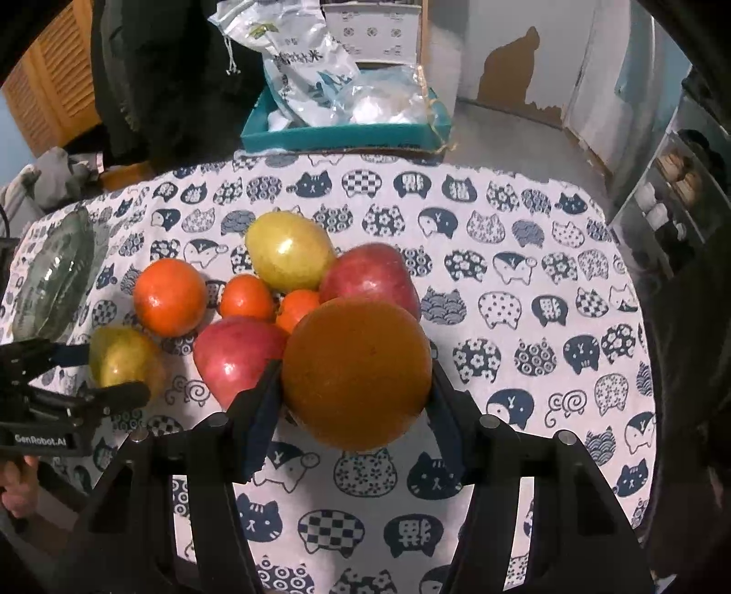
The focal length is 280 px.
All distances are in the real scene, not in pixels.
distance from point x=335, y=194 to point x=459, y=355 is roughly 19.7 centimeters
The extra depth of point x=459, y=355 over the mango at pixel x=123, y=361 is 6.9 centimeters.
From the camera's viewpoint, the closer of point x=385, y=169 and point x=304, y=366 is point x=304, y=366.
